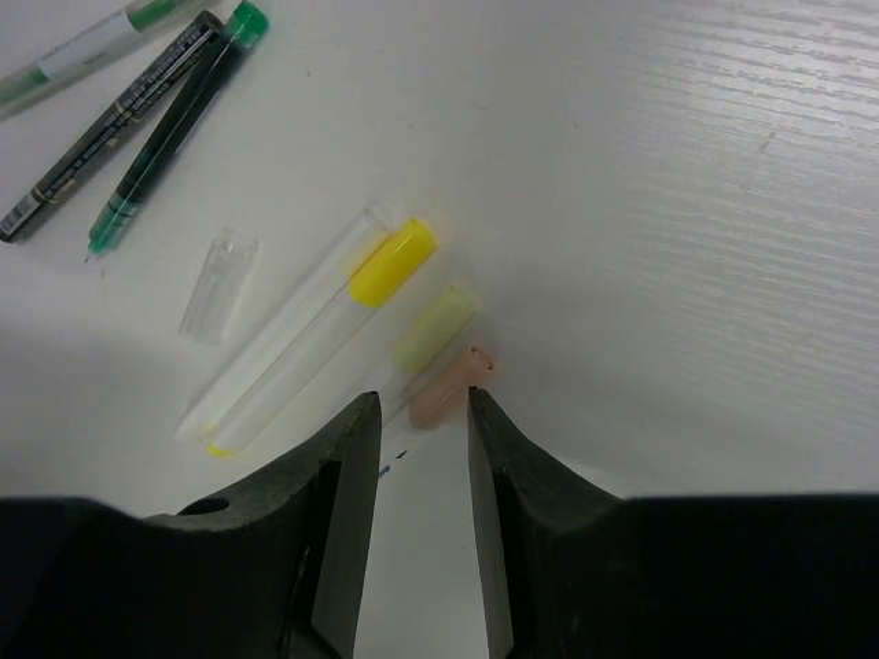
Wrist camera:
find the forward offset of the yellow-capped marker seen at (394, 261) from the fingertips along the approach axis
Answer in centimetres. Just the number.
4.4
